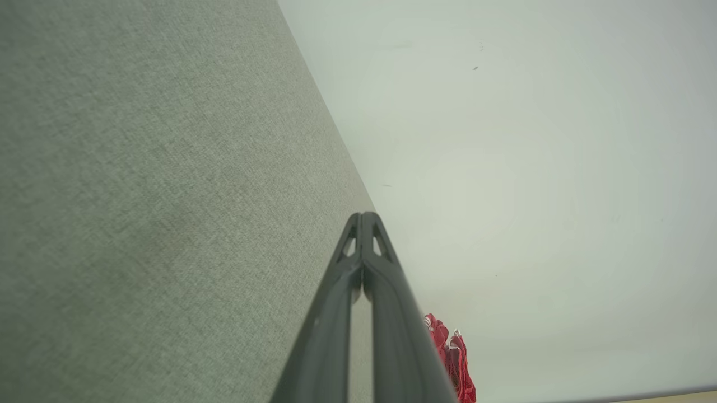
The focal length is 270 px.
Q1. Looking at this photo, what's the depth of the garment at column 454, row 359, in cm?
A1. 56.4 cm

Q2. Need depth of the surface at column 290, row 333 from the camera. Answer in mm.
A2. 207 mm

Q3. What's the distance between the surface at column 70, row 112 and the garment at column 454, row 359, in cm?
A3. 66.6 cm

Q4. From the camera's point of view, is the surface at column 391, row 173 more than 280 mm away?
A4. yep

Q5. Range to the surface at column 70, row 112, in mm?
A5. 112 mm

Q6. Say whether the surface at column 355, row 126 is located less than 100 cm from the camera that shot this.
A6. yep

